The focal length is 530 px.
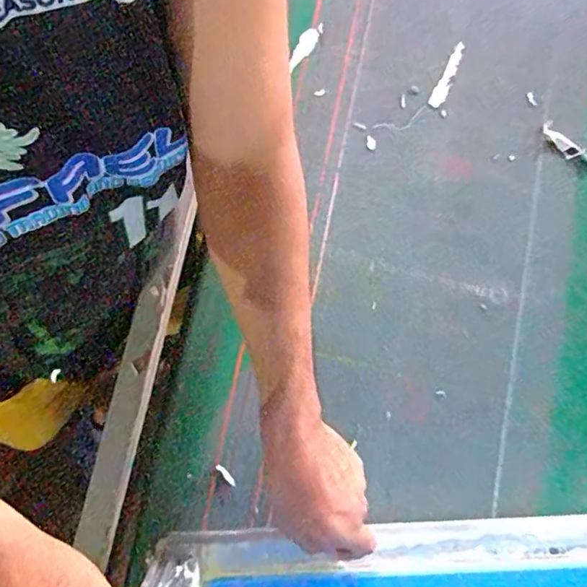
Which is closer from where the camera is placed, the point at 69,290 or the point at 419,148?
the point at 69,290

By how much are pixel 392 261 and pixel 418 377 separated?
0.407 ft

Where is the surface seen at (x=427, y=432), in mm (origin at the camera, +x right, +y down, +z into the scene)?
(134, 139, 555)

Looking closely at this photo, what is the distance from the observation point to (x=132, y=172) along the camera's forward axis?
0.356 metres

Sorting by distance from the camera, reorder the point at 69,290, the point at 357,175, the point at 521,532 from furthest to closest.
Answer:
the point at 357,175, the point at 521,532, the point at 69,290

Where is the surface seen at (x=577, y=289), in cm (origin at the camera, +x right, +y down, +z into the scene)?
(29.6, -0.6, 57.3)

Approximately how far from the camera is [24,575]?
0.251 meters

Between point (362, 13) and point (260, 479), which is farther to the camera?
point (362, 13)

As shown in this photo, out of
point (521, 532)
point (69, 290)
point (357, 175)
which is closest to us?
point (69, 290)

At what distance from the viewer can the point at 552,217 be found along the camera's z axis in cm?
58.6

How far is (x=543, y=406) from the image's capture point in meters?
0.570

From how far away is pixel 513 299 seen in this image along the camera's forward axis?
57.5cm

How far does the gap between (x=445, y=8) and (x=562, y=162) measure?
0.226 metres

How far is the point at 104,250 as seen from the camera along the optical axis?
1.393 feet

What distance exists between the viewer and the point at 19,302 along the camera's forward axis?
1.314 feet

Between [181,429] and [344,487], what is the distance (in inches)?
7.14

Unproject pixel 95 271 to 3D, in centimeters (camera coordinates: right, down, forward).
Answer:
(-17.0, -2.0, 43.9)

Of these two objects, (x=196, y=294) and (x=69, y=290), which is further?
(x=196, y=294)

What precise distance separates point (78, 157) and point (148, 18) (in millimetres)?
100

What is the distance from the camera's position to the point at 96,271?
441 millimetres

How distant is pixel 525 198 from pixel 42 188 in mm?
495

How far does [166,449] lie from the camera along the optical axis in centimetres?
53.5

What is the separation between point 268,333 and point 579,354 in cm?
34.7
